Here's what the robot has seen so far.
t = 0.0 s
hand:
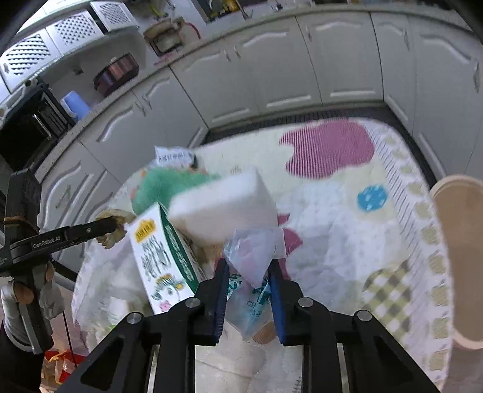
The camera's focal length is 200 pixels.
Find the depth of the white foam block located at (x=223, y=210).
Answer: Roughly 14.6 cm from the viewpoint.
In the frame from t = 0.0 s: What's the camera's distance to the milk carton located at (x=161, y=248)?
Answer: About 14.8 cm from the camera.
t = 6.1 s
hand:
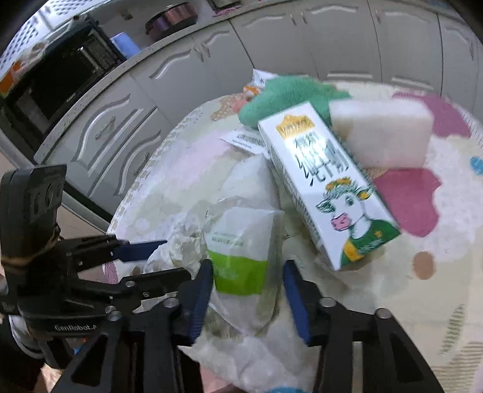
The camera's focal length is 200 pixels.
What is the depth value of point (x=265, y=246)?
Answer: Depth: 8.9 cm.
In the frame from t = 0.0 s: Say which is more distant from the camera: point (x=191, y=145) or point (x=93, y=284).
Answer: Point (x=191, y=145) is the farther one.
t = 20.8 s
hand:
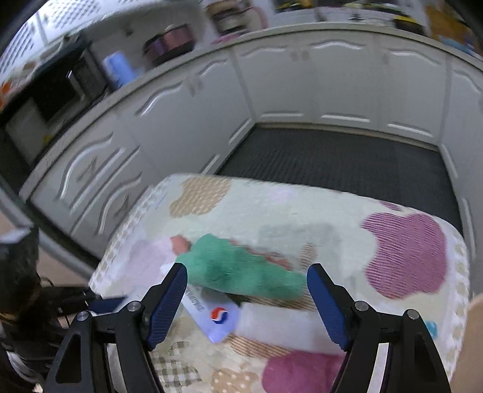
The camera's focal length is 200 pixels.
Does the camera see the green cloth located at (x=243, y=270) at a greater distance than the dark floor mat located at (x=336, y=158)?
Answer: No
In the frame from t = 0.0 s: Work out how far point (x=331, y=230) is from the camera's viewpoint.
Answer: About 15.0 cm from the camera.
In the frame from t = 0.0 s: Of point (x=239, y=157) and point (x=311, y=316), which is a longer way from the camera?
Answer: Point (x=239, y=157).
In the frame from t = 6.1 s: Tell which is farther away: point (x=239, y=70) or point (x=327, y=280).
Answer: Point (x=239, y=70) lies farther out.
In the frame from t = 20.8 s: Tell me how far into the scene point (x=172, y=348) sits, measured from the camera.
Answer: The depth is 16.0 cm.
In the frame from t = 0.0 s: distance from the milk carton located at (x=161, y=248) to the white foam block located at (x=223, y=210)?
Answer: Just about 6.1 cm.
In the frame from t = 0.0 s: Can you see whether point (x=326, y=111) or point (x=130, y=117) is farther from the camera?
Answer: The more distant is point (x=326, y=111).
